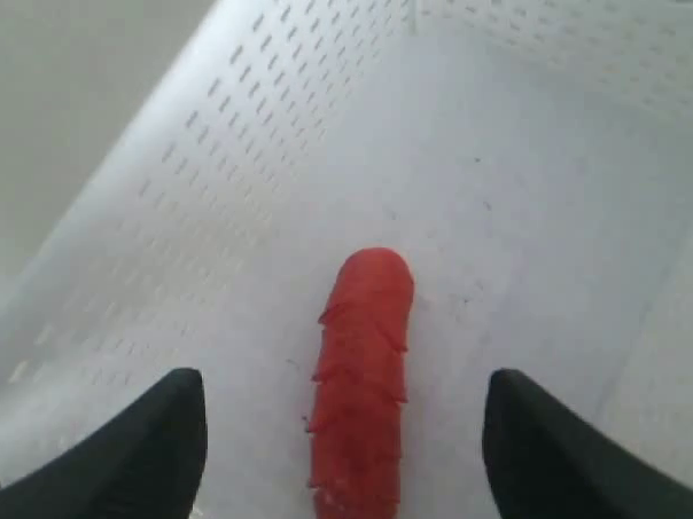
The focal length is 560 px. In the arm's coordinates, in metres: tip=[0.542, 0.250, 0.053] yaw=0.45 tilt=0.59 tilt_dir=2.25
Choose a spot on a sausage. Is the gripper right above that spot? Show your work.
Sausage: at (363, 311)
Going straight down, the gripper lands at: (369, 400)
Gap right in the image ≈ -0.002 m
Gap up in the image ≈ 0.028 m
Image right, in the arm's axes = (cos(yaw), sin(yaw)) = (cos(0.45), sin(0.45)) = (0.900, 0.435)
Image up, in the arm's axes = (-sin(yaw), cos(yaw)) = (-0.435, 0.900)
Move = gap right × image right + gap up × image up = -0.002 × (0.900, 0.435) + 0.028 × (-0.435, 0.900) = (-0.014, 0.024) m
Target = tip + move = (0.542, 0.250) + (-0.014, 0.024) = (0.528, 0.274) m
Distance to move = √((-0.014)² + 0.024²) = 0.028 m
Lined up (within 0.02 m)? 0.028 ≥ 0.02, so no
